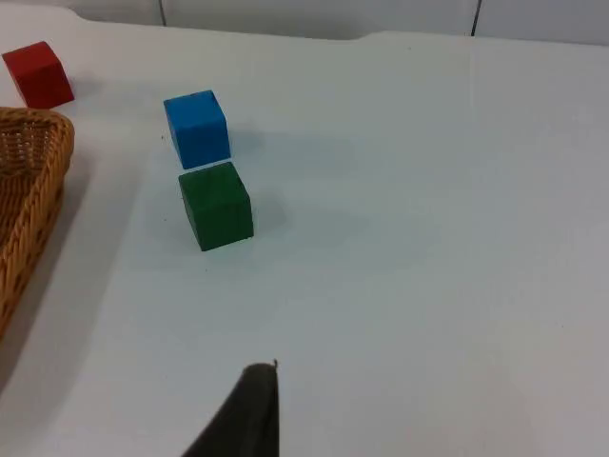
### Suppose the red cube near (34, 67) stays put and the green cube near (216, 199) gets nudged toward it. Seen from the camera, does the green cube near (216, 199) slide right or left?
Left.

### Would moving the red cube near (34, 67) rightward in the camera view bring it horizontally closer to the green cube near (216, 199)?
Yes.

